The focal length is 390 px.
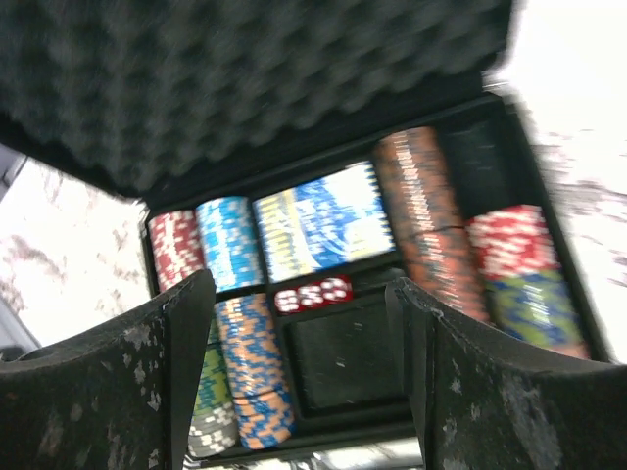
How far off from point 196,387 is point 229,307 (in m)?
0.142

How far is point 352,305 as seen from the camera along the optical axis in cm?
27.5

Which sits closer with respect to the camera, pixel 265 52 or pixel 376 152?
pixel 265 52

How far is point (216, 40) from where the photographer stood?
0.197 metres

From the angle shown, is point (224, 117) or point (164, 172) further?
point (164, 172)

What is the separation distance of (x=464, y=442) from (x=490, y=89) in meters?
0.228

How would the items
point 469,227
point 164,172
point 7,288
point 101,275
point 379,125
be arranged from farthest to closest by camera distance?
point 7,288 → point 101,275 → point 164,172 → point 379,125 → point 469,227

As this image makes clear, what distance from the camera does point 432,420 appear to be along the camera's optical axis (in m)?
0.100

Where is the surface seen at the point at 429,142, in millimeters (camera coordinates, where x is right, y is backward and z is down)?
(73, -249, -62)

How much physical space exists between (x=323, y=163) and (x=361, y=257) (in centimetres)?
7.2

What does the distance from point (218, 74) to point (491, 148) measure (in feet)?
0.601

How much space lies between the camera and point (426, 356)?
104mm

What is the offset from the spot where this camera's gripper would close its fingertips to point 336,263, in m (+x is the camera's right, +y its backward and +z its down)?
(0.020, -0.122, -0.001)

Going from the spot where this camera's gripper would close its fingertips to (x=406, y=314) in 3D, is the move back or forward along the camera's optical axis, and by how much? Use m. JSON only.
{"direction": "back", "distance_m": 0.021}

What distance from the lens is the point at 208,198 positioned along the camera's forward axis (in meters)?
0.290

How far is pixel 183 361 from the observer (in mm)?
117

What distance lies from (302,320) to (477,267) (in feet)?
0.422

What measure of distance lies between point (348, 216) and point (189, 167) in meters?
0.128

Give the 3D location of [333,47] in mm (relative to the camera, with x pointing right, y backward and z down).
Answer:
(10, -215, -107)

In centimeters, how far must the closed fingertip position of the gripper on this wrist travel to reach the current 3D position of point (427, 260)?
11.5

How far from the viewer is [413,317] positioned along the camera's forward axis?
0.385ft

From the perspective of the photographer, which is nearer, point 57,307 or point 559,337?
point 559,337

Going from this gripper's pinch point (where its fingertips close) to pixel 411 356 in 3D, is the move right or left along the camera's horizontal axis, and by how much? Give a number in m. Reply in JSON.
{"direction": "right", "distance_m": 0.036}

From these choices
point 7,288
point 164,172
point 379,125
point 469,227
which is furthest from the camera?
point 7,288

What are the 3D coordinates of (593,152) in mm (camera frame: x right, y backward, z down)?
(187, -256, -58)

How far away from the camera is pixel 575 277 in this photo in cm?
22.0

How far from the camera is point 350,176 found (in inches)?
10.78
